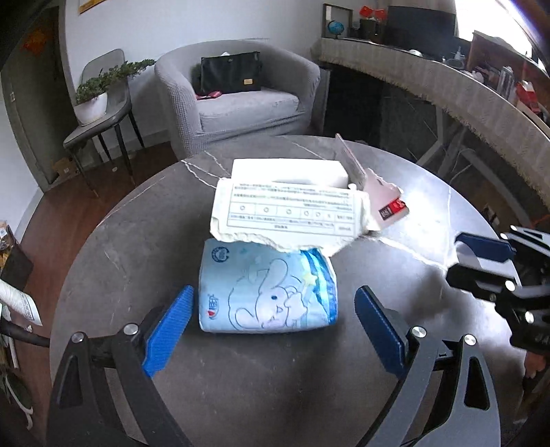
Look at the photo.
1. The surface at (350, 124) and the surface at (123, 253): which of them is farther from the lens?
the surface at (350, 124)
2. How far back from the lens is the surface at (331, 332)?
around 108 mm
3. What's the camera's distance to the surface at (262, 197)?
around 96 mm
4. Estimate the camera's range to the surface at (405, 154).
around 1141 mm
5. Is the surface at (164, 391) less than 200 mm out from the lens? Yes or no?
yes
